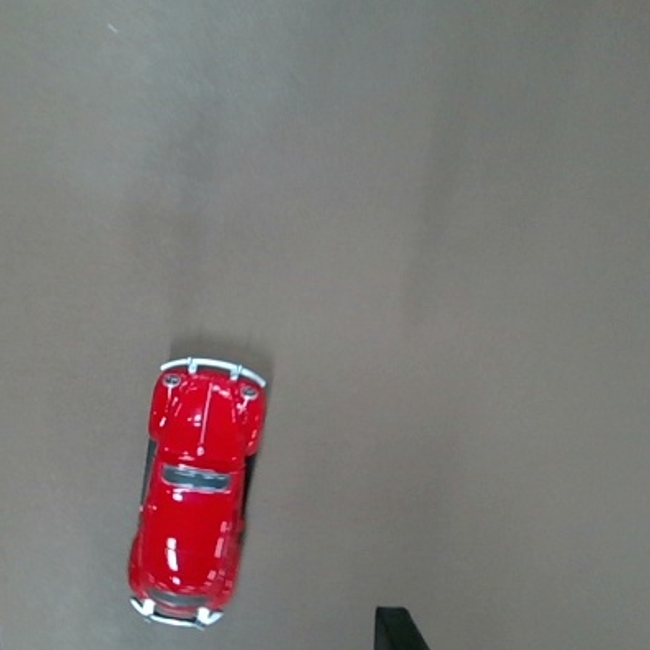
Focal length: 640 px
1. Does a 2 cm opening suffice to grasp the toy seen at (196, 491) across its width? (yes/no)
no
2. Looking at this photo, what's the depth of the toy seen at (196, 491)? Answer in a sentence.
The image puts the toy seen at (196, 491) at a depth of 24.5 cm.
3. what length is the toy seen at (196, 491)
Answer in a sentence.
Based on the photo, the length of the toy seen at (196, 491) is estimated at 11.7 cm.
